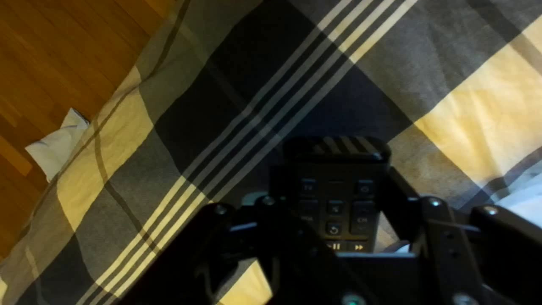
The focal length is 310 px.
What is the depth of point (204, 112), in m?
0.259
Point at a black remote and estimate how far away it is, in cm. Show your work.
Position in the image: (335, 196)
Edge pixels: (271, 178), (375, 198)
Apparent size = √((375 - 271)² + (198 - 178)²) = 106 px
True size ≈ 5.0 cm
Depth = focal length × true size / apparent size = 310 × 5.0 / 106 = 14.6 cm
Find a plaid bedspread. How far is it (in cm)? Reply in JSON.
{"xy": [203, 127], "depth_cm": 25.9}
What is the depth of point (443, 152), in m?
0.226
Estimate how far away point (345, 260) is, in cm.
9.5
